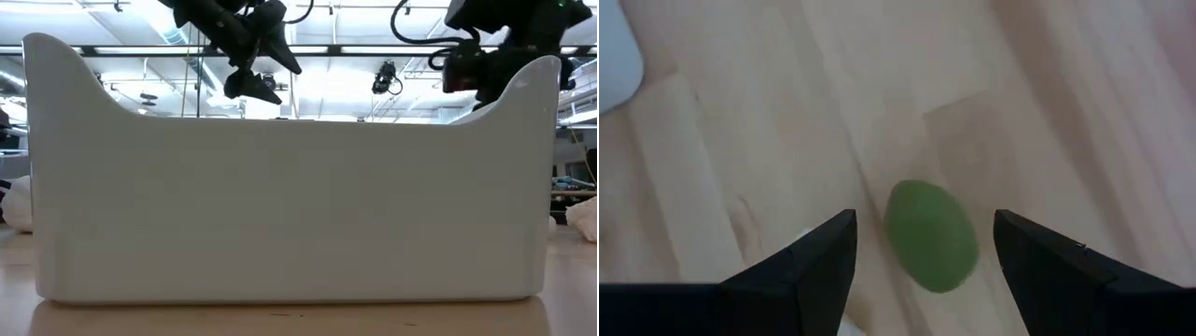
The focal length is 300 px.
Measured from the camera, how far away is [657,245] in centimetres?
19.3

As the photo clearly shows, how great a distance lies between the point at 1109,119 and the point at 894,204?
0.463ft

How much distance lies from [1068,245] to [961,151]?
0.115 metres

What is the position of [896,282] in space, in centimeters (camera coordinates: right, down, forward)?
(-0.2, 6.8, 18.5)

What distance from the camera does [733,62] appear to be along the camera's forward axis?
0.197 m

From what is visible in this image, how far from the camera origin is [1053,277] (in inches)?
2.84

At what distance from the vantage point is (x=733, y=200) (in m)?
0.192

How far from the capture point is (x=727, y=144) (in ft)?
0.638

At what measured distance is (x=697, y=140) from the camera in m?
0.196

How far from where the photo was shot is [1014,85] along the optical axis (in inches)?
7.37

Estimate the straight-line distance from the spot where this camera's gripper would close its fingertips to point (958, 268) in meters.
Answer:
0.052

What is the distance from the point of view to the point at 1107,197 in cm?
18.1

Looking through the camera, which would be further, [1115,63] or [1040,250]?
[1115,63]

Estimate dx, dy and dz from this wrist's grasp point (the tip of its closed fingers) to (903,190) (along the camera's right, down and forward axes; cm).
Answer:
(-0.9, -0.7, 5.9)

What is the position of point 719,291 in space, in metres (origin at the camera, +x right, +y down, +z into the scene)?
(-0.023, 0.015, 0.038)

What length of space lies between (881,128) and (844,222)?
0.106 metres

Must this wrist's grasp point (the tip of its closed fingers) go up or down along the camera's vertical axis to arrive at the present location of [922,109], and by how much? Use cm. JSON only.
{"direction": "up", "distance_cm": 5.7}

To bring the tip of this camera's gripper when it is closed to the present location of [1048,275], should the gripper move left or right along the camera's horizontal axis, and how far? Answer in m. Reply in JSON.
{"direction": "right", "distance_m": 0.026}

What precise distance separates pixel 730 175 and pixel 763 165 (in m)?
0.023

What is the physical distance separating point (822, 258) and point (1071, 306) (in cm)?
5.7

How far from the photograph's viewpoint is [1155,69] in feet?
0.602

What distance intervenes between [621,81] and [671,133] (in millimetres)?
40

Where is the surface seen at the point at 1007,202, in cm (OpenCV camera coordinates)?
(6.5, 1.9, 18.4)

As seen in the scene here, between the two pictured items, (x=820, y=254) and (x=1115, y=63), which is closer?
(x=820, y=254)
